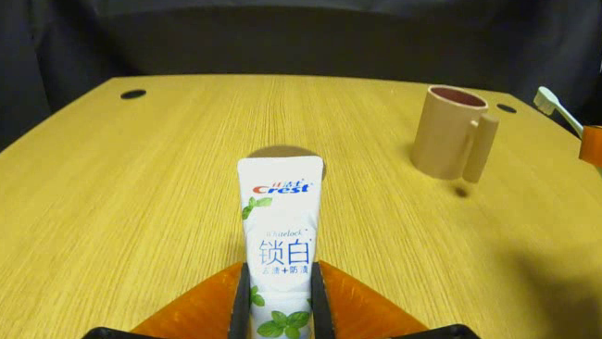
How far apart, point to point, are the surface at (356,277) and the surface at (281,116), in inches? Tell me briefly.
Roughly 12.5 inches in a straight line.
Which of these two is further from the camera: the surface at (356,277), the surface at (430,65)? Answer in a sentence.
The surface at (430,65) sits farther back.
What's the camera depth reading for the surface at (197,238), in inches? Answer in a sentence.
I'd say 9.2 inches.
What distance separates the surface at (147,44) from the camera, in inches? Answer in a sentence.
That's 21.3 inches.
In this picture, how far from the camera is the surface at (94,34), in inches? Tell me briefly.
19.4 inches.
